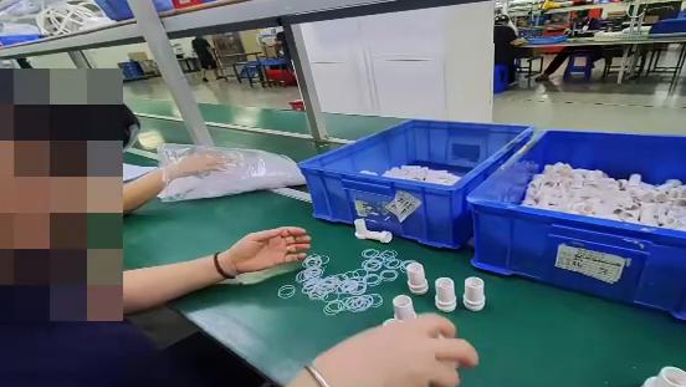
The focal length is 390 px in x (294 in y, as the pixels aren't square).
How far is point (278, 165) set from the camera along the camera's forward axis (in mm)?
1088

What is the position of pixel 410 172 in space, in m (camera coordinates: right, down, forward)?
(0.181, -0.072, 1.012)

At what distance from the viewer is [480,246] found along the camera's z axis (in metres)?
0.591

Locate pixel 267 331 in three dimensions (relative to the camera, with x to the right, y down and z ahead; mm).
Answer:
(-106, 266, 587)

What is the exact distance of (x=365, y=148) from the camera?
95.1cm

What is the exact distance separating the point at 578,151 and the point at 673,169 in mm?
189

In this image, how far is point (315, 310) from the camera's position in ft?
2.003

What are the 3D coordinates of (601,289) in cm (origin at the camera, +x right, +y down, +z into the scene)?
(36.5, 18.0, 51.6)

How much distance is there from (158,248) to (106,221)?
1.548ft

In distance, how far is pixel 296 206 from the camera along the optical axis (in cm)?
101.2

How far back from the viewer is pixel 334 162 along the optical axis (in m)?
0.866

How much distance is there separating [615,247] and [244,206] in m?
0.848

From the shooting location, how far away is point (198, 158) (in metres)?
1.047

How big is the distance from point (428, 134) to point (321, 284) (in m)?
0.660

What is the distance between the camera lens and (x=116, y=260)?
0.426 metres

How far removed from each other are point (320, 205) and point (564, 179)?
51.8cm

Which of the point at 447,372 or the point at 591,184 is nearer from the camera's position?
the point at 447,372

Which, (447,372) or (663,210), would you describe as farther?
(663,210)

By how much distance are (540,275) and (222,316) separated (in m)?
0.496

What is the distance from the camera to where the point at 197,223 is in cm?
97.9
